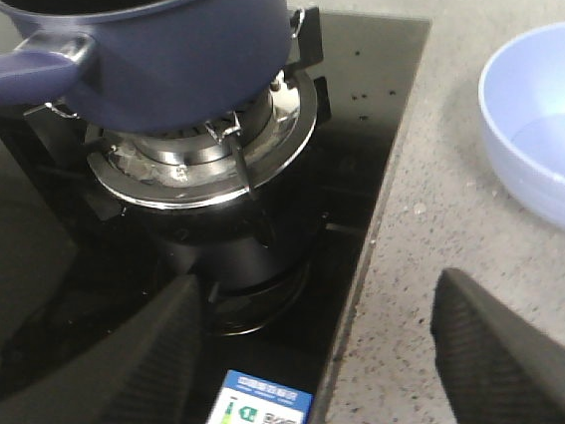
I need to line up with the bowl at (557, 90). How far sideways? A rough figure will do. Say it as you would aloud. right sixteen centimetres
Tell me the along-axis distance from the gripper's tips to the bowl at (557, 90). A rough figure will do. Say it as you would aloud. twenty-two centimetres
